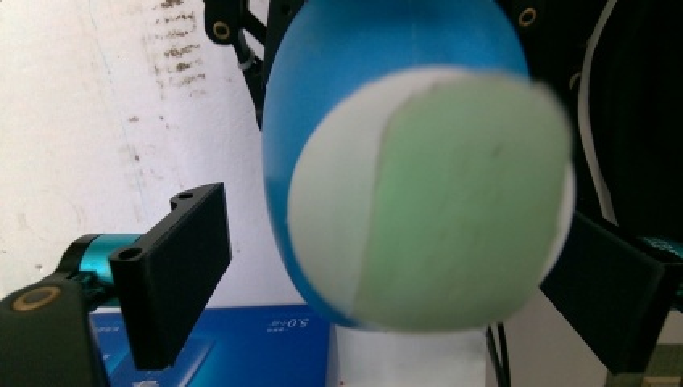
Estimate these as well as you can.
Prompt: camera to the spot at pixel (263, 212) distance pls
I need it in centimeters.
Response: Roughly 30.1 cm.

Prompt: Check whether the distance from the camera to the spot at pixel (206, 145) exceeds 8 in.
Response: Yes.

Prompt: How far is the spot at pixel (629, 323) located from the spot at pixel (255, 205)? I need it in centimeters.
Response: Roughly 26.7 cm.

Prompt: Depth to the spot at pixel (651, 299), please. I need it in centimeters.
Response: Roughly 6.4 cm.

